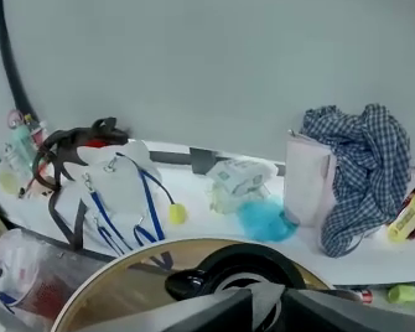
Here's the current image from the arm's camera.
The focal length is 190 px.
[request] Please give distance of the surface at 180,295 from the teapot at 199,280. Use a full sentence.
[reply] The straight-line distance between the surface at 180,295 and the teapot at 199,280 is 0.020 m.
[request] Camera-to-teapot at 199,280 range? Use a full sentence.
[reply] The camera is separated from the teapot at 199,280 by 0.146 m.
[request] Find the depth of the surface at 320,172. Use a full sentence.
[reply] In this image, the depth of the surface at 320,172 is roughly 0.370 m.
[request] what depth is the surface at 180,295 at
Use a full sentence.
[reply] From where the picture was taken, the surface at 180,295 is about 0.137 m away.
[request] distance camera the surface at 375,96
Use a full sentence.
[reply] The surface at 375,96 appears at a camera distance of 0.322 m.
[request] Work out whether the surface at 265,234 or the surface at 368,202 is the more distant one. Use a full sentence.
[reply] Comparing how far the surface at 265,234 and the surface at 368,202 are from the camera, the farther is the surface at 265,234.
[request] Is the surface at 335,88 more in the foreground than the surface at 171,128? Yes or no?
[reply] Yes
